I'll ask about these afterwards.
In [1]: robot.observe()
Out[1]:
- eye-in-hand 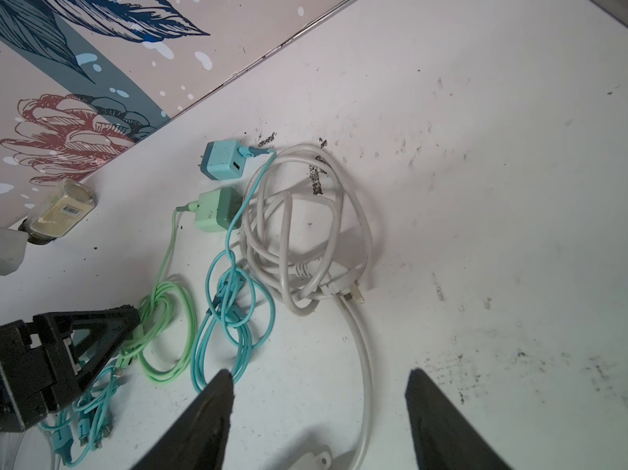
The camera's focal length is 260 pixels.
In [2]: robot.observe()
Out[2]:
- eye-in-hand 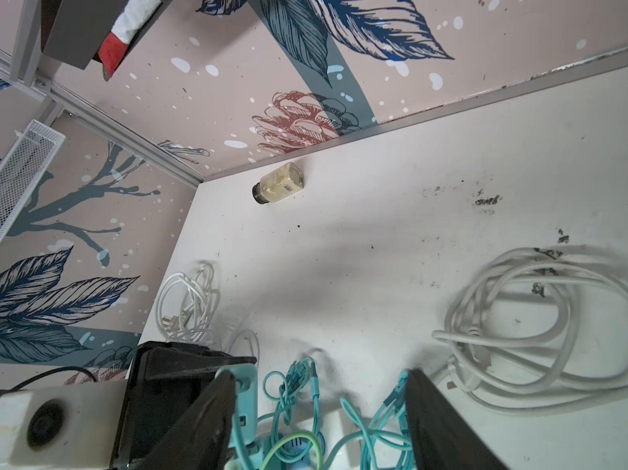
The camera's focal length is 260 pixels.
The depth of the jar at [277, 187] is 52 cm.
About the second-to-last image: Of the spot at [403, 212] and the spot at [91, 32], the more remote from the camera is the spot at [91, 32].
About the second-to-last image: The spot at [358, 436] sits 19 cm from the camera.
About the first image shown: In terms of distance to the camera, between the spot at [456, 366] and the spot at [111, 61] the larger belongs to the spot at [111, 61].
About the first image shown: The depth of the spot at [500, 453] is 16 cm.
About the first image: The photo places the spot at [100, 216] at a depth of 42 cm.
